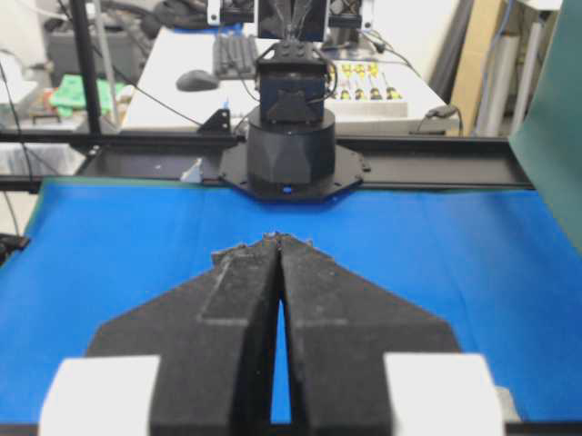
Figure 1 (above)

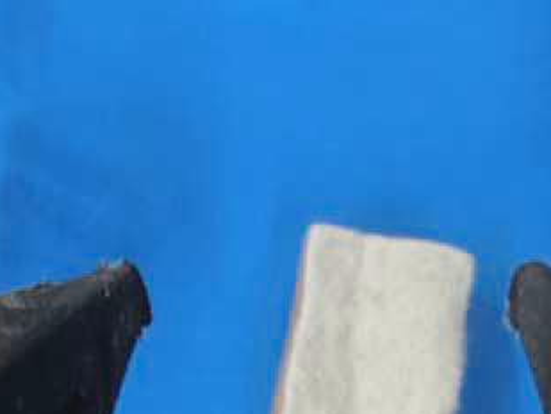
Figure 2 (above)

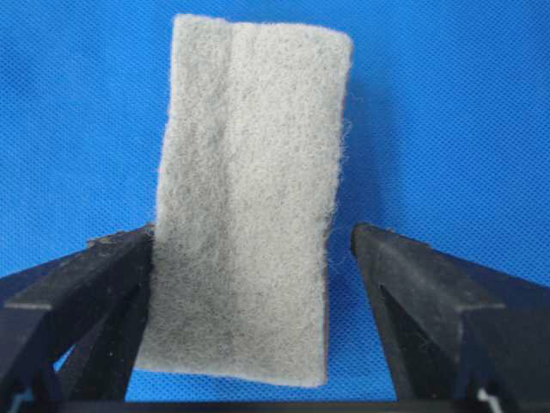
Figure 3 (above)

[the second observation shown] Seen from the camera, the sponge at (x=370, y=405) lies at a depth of 0.353 m.
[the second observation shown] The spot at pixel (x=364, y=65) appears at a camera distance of 0.446 m.
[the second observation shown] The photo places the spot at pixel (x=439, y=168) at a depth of 0.423 m.
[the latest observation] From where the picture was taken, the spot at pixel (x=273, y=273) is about 0.152 m away.
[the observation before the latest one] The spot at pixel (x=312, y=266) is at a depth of 0.374 m.
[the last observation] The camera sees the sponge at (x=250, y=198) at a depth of 0.152 m.
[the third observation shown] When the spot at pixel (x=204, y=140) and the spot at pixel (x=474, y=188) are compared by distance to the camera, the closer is the spot at pixel (x=204, y=140).
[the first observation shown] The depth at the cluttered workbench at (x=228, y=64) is 1.491 m.
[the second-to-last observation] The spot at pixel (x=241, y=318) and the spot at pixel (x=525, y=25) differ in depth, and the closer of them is the spot at pixel (x=241, y=318).
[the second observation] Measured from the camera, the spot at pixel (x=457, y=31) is 0.454 m away.
